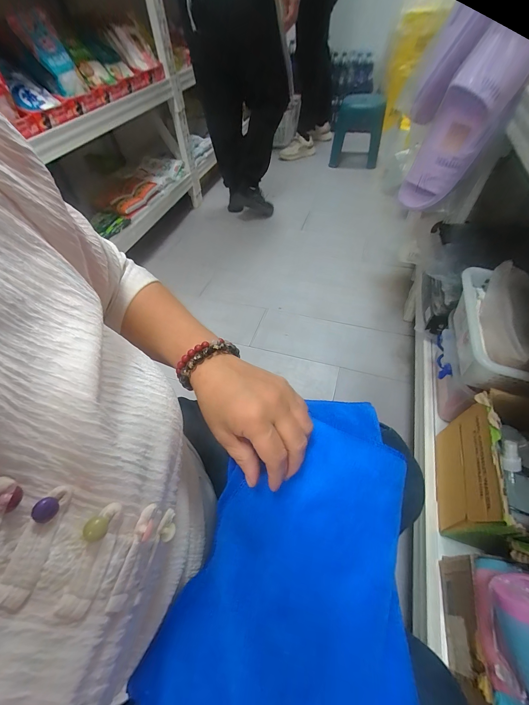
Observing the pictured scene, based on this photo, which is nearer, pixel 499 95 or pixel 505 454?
pixel 505 454

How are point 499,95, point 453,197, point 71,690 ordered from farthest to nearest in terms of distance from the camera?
point 453,197
point 499,95
point 71,690

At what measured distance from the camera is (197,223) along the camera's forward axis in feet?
5.65

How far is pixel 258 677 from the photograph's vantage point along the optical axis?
0.20 meters

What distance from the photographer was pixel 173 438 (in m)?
0.22

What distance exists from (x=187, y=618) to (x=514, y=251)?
0.74m

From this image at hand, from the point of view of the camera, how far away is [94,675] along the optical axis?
0.448ft

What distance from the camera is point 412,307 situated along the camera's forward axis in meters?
1.00

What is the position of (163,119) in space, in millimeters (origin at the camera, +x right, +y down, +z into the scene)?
(-511, -1162, 1447)

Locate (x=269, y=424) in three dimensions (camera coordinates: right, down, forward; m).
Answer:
(0.004, 0.062, 0.240)

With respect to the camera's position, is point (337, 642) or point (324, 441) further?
point (324, 441)

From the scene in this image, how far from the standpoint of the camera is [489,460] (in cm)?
39.4

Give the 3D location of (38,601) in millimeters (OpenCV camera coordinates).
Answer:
(-111, 122, 130)

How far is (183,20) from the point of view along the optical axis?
110.6 centimetres

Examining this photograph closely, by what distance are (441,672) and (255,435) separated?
287 mm

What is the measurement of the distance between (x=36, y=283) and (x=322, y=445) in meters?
0.27

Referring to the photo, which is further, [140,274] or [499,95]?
[499,95]

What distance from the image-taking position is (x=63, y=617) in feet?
0.43

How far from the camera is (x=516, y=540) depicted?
371 millimetres

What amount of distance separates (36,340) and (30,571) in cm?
12.1

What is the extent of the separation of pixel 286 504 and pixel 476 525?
32.5 centimetres

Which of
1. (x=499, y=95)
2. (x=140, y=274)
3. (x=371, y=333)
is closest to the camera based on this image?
(x=140, y=274)

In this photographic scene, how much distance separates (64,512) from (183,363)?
0.15m
